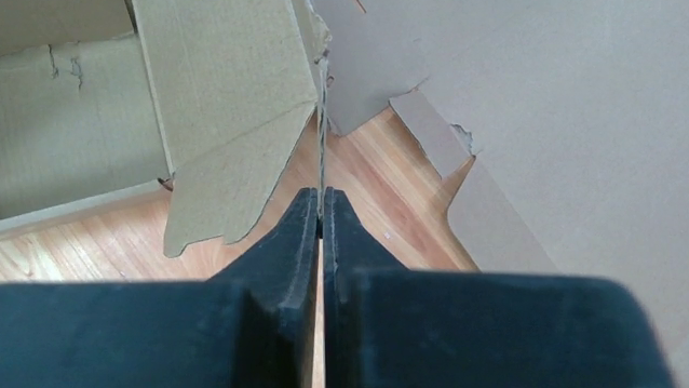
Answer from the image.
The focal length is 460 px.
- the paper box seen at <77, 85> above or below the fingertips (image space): above
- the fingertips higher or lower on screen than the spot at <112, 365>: higher
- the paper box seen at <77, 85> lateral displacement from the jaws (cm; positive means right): -13.9
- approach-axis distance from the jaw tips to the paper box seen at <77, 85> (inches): 4.8
